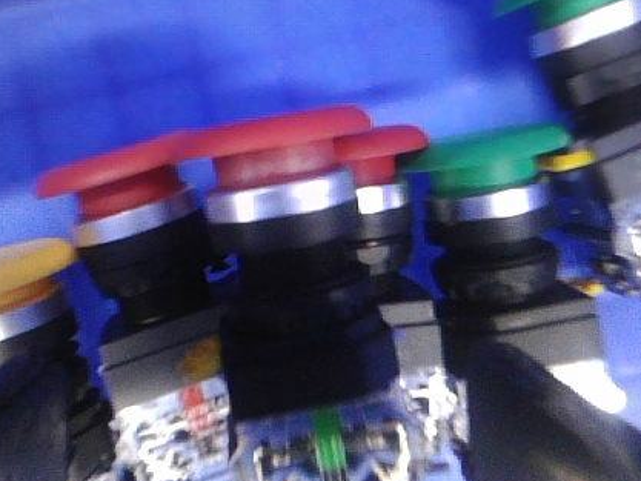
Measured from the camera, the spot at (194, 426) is 163 millimeters away.
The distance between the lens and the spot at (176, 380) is 161 millimeters.
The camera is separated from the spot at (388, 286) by 169 millimeters.
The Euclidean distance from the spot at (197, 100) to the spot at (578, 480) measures 130 millimeters.
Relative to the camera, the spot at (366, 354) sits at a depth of 138 millimeters.
